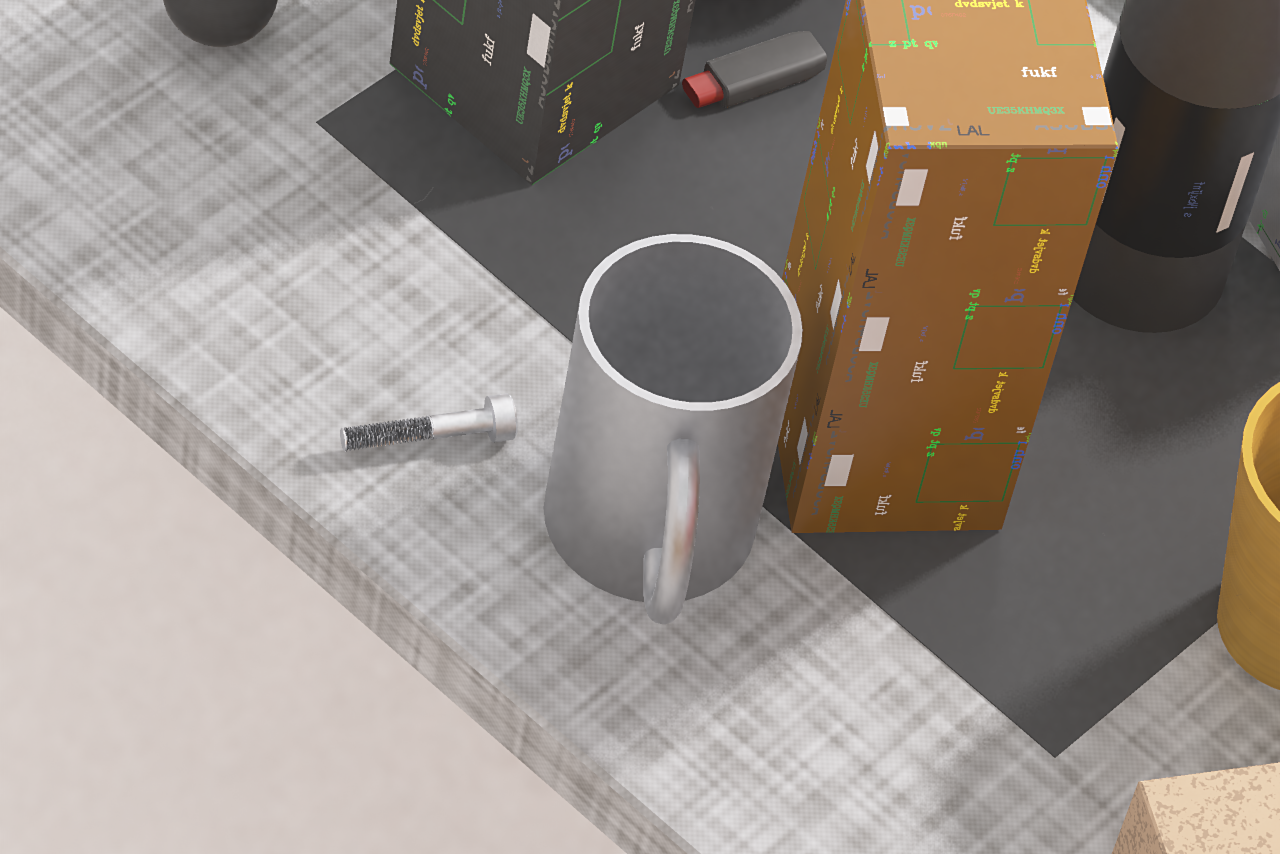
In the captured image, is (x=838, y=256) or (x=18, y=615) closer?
(x=838, y=256)

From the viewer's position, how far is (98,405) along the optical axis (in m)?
2.71

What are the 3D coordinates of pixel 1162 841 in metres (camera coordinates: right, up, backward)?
(0.157, -0.124, -1.460)

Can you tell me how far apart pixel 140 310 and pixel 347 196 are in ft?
0.28

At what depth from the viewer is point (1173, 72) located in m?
1.54

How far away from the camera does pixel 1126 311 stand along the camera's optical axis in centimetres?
163.1

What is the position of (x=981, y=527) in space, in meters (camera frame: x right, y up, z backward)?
(0.111, -0.033, -1.576)

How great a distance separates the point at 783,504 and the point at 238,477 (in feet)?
0.58

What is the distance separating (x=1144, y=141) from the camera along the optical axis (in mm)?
1569

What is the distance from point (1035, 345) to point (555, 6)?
0.656ft

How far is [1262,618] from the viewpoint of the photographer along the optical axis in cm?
152.7

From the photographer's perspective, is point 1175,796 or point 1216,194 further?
point 1216,194

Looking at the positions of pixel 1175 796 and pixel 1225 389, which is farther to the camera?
pixel 1225 389

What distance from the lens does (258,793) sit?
2.56 meters

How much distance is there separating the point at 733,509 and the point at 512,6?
19.4cm

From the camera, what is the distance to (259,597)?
2639 mm

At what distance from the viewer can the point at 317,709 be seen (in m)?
2.60
